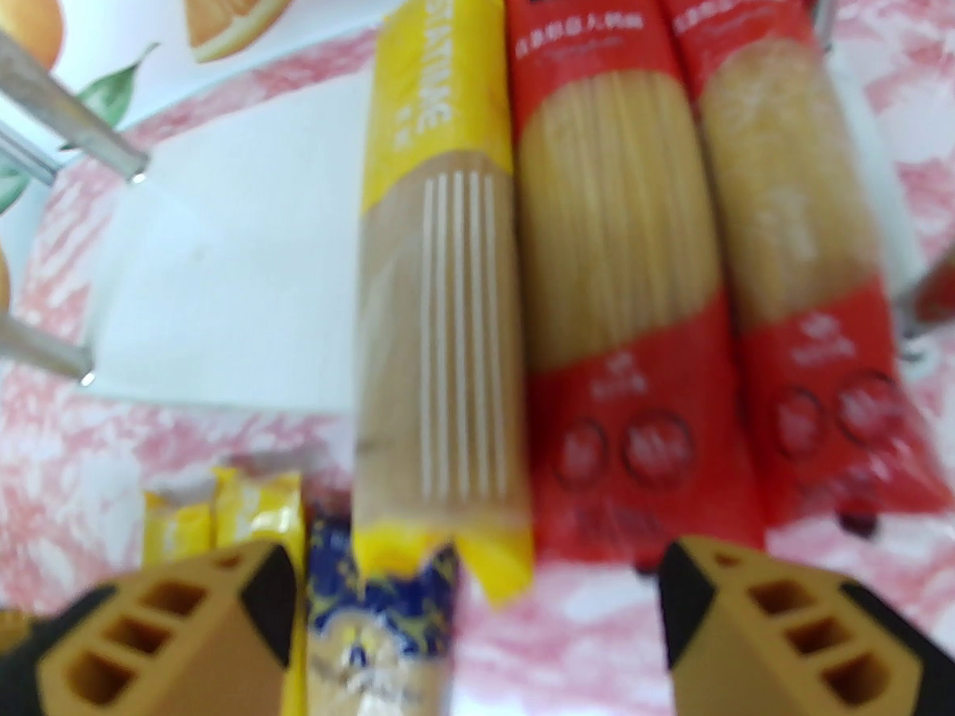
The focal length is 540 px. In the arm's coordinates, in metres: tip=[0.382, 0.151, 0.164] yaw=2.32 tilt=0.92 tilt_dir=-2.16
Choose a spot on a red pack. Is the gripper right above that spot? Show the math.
Red pack: pixel (640, 460)
Spot straight below the gripper: (552, 562)
Gap right in the image ≈ 0.028 m
Gap up in the image ≈ 0.029 m
Image right, in the arm's axes = (cos(yaw), sin(yaw)) = (cos(2.32), sin(2.32)) = (-0.681, 0.732)
Image up, in the arm's axes = (-sin(yaw), cos(yaw)) = (-0.732, -0.681)
Move = gap right × image right + gap up × image up = 0.028 × (-0.681, 0.732) + 0.029 × (-0.732, -0.681) = (-0.040, 0.001) m
Target = tip + move = (0.382, 0.151) + (-0.040, 0.001) = (0.342, 0.152) m
Distance to move = √((-0.040)² + 0.001²) = 0.040 m
Lined up (within 0.02 m)? 0.040 ≥ 0.02, so no
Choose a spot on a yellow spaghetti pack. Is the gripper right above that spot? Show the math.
Yellow spaghetti pack: pixel (439, 442)
Spot straight below the gripper: (552, 562)
Gap right in the image ≈ -0.030 m
Gap up in the image ≈ 0.037 m
Image right, in the arm's axes = (cos(yaw), sin(yaw)) = (cos(2.32), sin(2.32)) = (-0.681, 0.732)
Image up, in the arm's axes = (-sin(yaw), cos(yaw)) = (-0.732, -0.681)
Move = gap right × image right + gap up × image up = -0.030 × (-0.681, 0.732) + 0.037 × (-0.732, -0.681) = (-0.007, -0.047) m
Target = tip + move = (0.382, 0.151) + (-0.007, -0.047) = (0.375, 0.104) m
Distance to move = √((-0.007)² + (-0.047)²) = 0.048 m
Lined up (within 0.02 m)? 0.048 ≥ 0.02, so no
